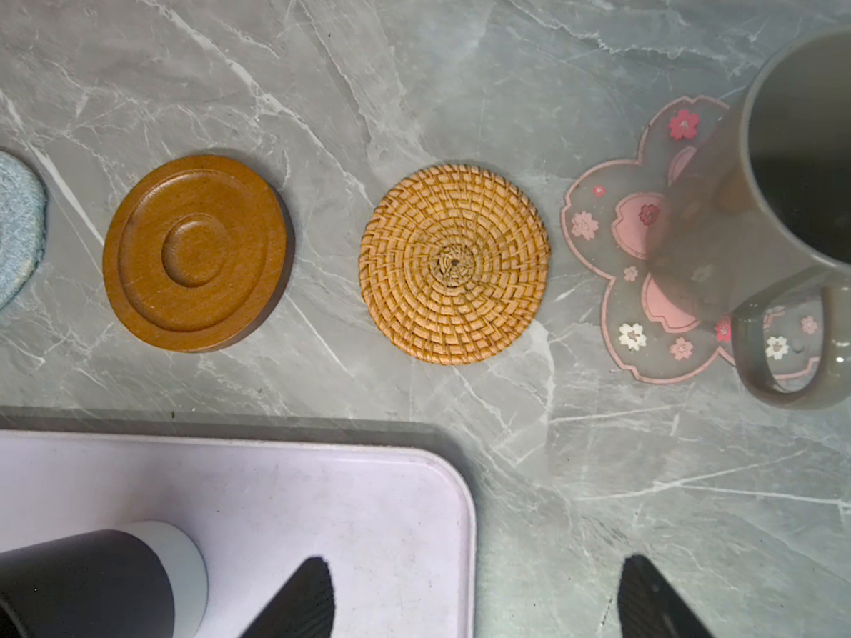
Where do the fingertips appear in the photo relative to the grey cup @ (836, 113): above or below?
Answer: below
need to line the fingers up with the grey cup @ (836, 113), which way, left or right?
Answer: right
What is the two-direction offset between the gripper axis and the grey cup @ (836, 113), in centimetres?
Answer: 14.2 cm right; 6.6 cm up
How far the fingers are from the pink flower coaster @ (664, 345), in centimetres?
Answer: 19.6 cm
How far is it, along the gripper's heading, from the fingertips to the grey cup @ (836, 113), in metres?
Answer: 0.134 m
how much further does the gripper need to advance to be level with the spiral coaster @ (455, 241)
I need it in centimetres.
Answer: 19.6 cm
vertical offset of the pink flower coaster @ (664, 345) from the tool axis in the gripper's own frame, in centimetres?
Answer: 4.6 cm down
